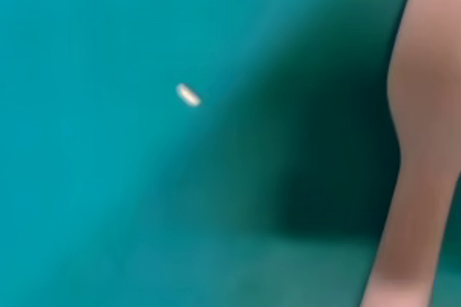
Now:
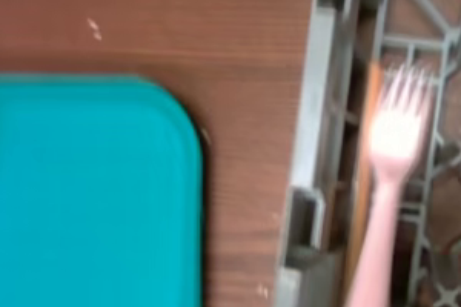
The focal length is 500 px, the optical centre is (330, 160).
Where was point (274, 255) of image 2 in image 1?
out of view
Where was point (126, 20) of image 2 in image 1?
out of view
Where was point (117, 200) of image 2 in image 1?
out of view
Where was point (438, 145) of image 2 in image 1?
out of view
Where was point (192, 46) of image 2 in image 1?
out of view
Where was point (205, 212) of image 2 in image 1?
out of view
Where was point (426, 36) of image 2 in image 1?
out of view
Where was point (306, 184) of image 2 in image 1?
out of view
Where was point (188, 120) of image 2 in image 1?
out of view
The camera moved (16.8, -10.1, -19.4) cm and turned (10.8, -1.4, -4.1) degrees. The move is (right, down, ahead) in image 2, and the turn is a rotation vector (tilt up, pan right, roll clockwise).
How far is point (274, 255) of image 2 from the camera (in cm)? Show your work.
Match in image 1: out of view, so can't triangulate
Depth ≈ 28.8 cm
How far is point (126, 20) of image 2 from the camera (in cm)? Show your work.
Match in image 1: out of view, so can't triangulate
Depth ≈ 31.1 cm
